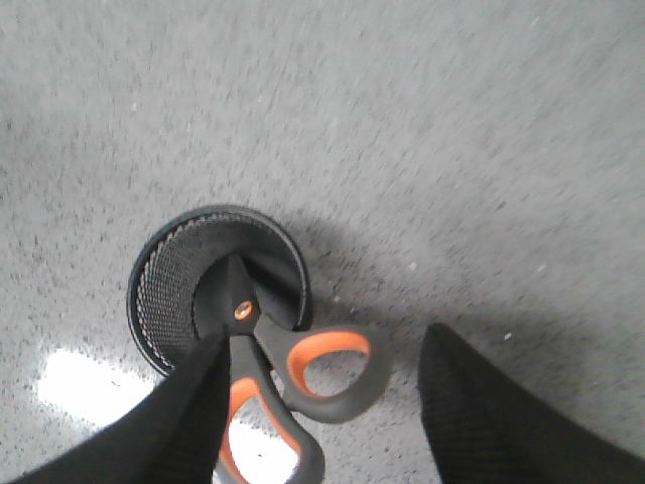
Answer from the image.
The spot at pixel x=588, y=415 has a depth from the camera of 12 in.
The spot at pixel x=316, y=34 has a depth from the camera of 15 in.
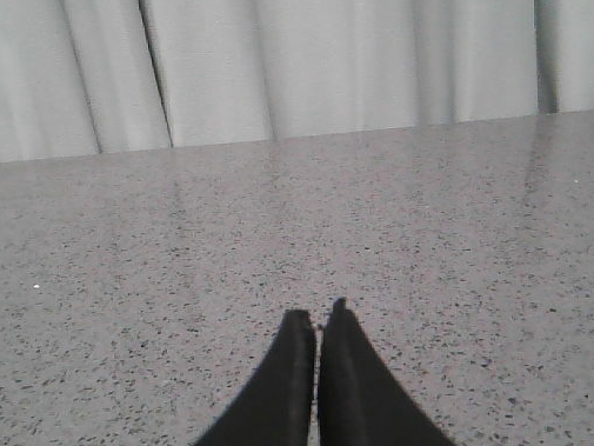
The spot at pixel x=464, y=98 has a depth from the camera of 24 in.
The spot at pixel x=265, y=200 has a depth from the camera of 18 in.
